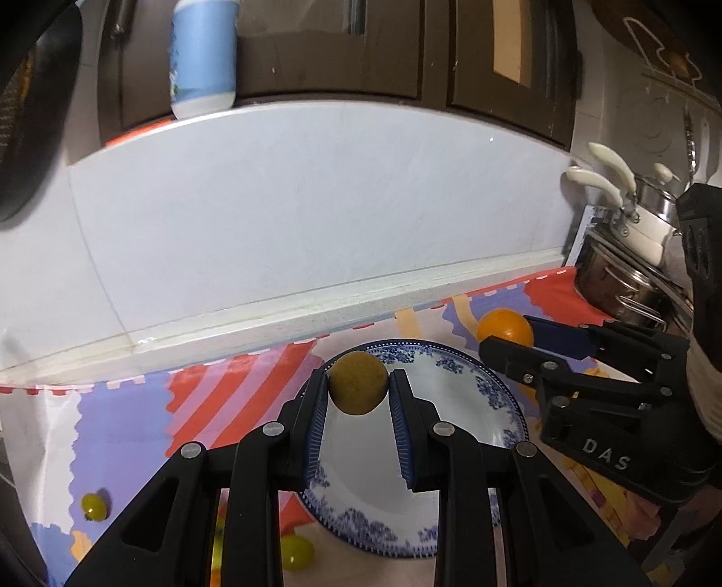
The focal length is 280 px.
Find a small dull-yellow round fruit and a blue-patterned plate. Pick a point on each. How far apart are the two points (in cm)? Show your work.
Small dull-yellow round fruit: at (357, 378), depth ≈ 11.2 cm
Blue-patterned plate: at (359, 496), depth ≈ 17.6 cm
Gap in the image plane ≈ 11.5 cm
Depth gap = 17.6 − 11.2 = 6.4 cm
Distance = √(gap in the image plane² + depth gap²) = √(11.5² + 6.4²) = 13.2 cm
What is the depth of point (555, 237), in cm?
41.3
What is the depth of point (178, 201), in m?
0.181
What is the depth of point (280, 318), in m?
0.280
